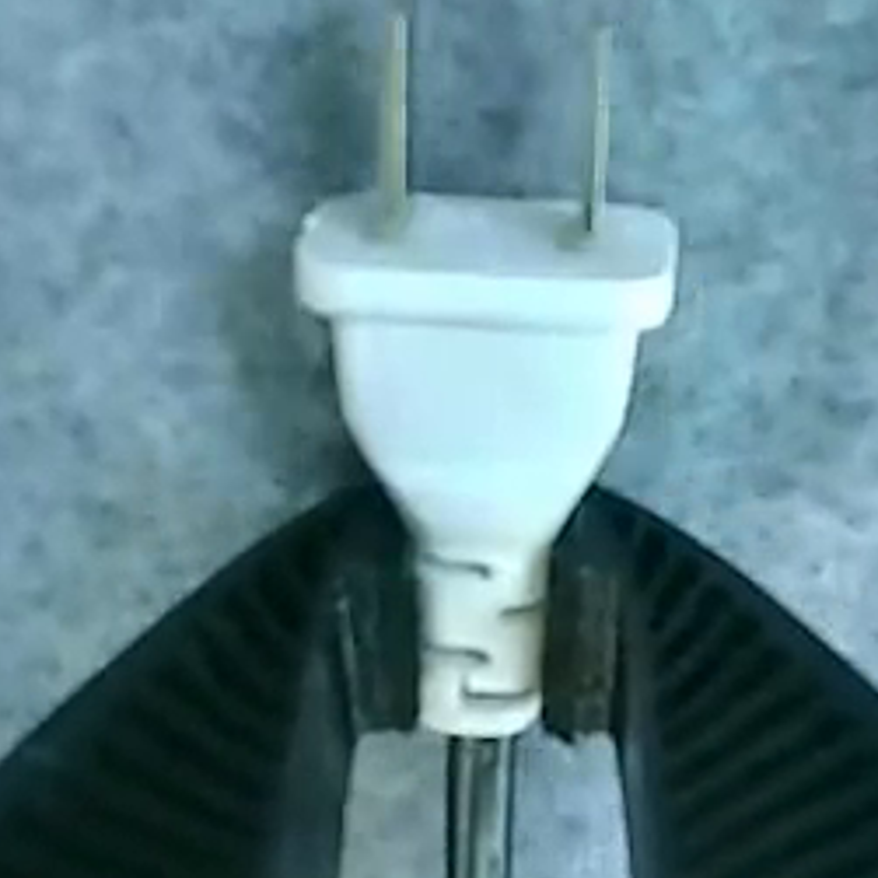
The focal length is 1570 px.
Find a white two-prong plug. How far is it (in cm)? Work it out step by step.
Position in the image: (487, 320)
Endpoints: (330, 321), (623, 416)
Apparent size = √((623 − 330)² + (416 − 321)²) = 308 px
Physical size ≈ 2.2 cm
Distance from the camera = focal length × physical size / apparent size = 1570 × 2.2 / 308 = 11.2 cm
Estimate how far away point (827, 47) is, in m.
0.12
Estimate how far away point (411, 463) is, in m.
0.11
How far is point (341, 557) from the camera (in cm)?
11.3
